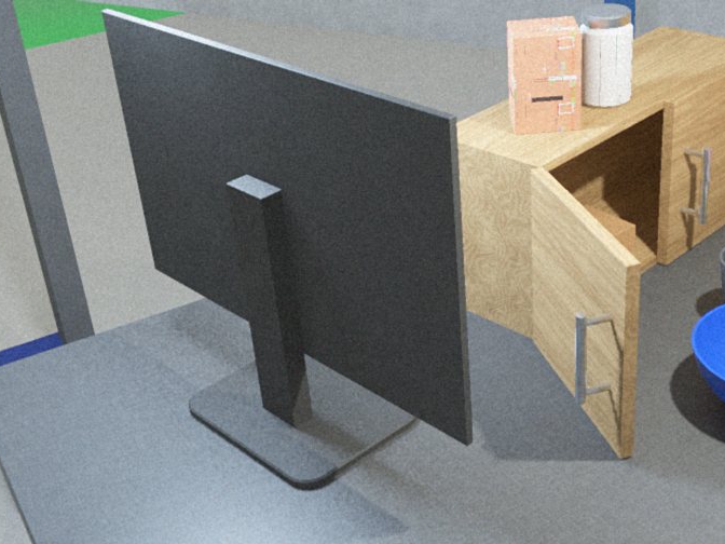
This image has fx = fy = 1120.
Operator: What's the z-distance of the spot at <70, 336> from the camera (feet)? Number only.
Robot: 8.3
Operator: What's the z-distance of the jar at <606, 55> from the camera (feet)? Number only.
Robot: 4.2
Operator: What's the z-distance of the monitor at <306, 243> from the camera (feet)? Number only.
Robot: 3.5
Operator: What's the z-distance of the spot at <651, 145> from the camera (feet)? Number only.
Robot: 5.3
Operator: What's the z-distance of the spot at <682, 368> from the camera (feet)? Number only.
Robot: 4.0
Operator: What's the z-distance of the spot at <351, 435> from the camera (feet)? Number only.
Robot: 3.8
